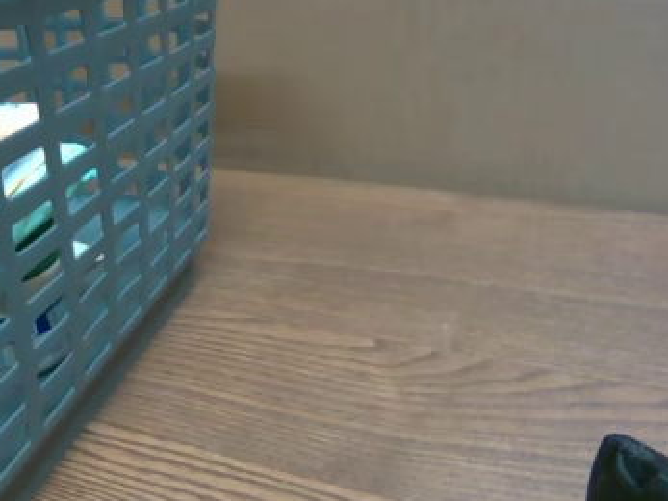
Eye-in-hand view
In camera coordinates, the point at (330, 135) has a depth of 634mm.
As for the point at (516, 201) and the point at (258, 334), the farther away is the point at (516, 201).
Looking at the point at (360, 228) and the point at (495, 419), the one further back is the point at (360, 228).
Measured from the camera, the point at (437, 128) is 605mm away.
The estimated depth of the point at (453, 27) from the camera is 560mm.
